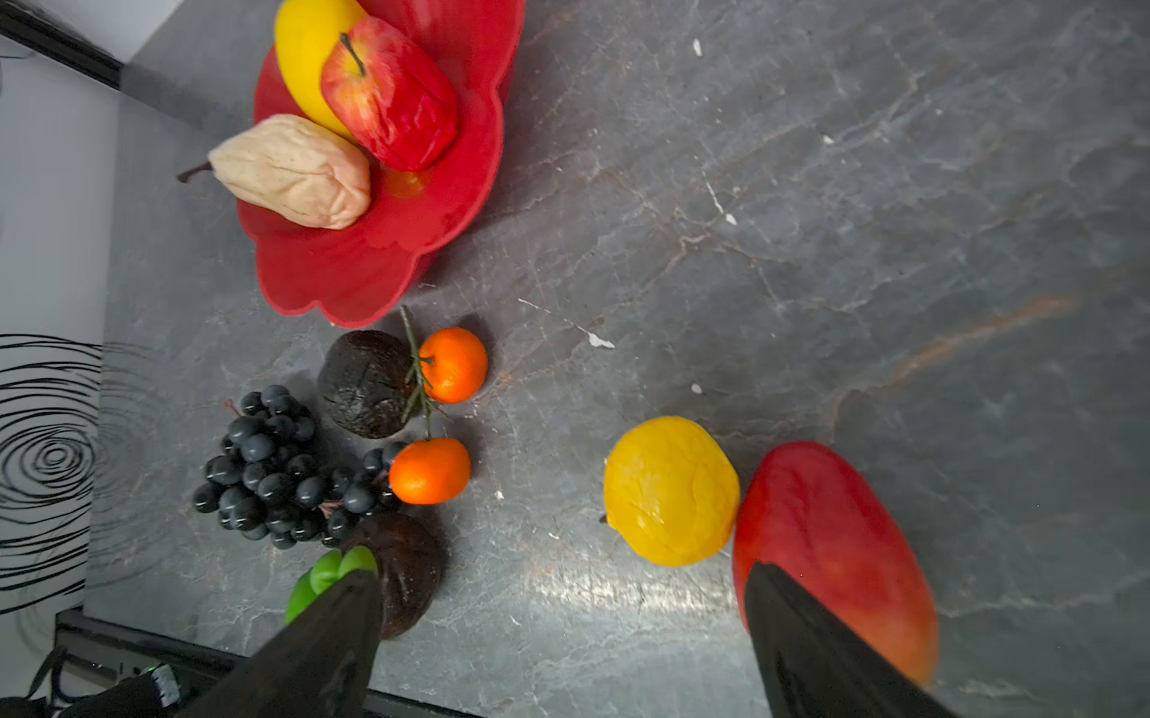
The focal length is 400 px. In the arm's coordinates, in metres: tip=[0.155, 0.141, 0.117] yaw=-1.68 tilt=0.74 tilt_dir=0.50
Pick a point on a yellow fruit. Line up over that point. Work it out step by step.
Yellow fruit: pixel (671, 491)
Spot straight below the gripper: (636, 519)
Error right in the image ≈ 0.013 m
Error up in the image ≈ 0.009 m
Image right, in the arm's axes = (cos(yaw), sin(yaw)) = (cos(-1.68), sin(-1.68)) = (-0.109, -0.994)
Image up, in the arm's axes = (-sin(yaw), cos(yaw)) = (0.994, -0.109)
Move = error right × image right + error up × image up = 0.013 × (-0.109, -0.994) + 0.009 × (0.994, -0.109) = (0.008, -0.014) m
Target = tip + move = (0.155, 0.141) + (0.008, -0.014) = (0.163, 0.127) m
Distance to move = √(0.008² + (-0.014)²) = 0.016 m
Lined up before moving (within 0.02 m)? 0.016 < 0.02, so yes
